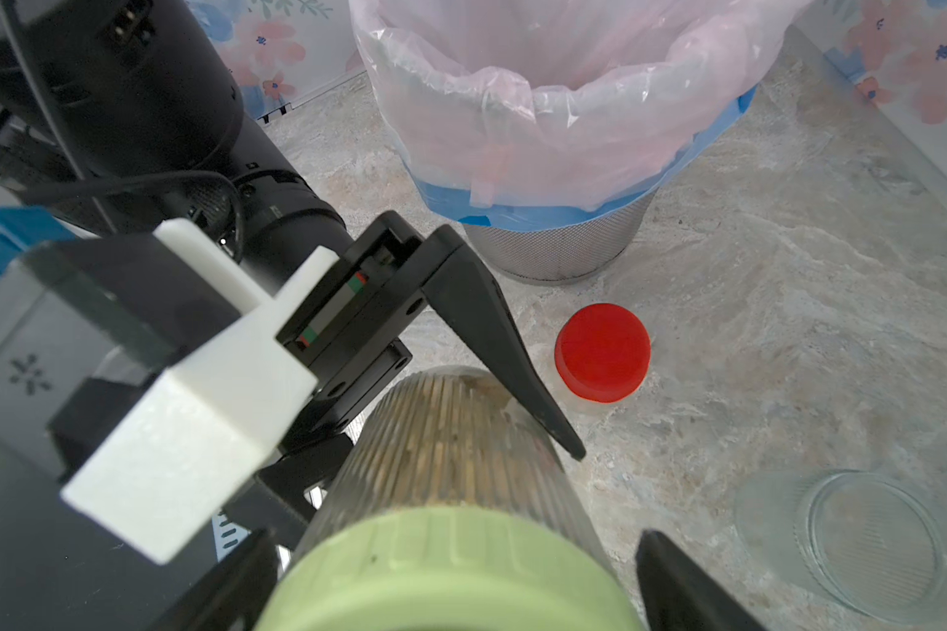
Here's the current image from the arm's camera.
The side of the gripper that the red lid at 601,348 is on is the right.
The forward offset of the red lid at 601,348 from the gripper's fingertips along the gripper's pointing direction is 21.2 cm.
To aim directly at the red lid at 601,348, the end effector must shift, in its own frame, down.
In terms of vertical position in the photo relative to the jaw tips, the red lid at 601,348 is further up.
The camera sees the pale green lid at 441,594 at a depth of 6.0 cm.
